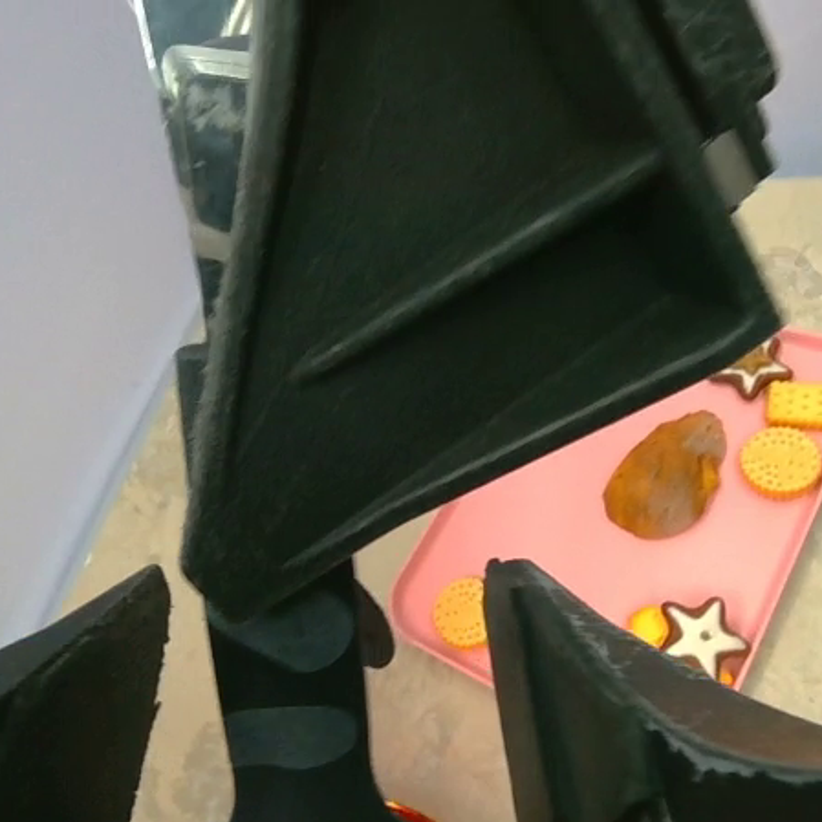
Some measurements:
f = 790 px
Is the round yellow biscuit seen at <782, 456> more than 3 cm wide, edge to edge?

yes

Estimate the true distance between the pink tray seen at <528, 517> and the round yellow biscuit seen at <782, 456>. Roughly is fine. Reply in plain English.

About 16 cm apart.

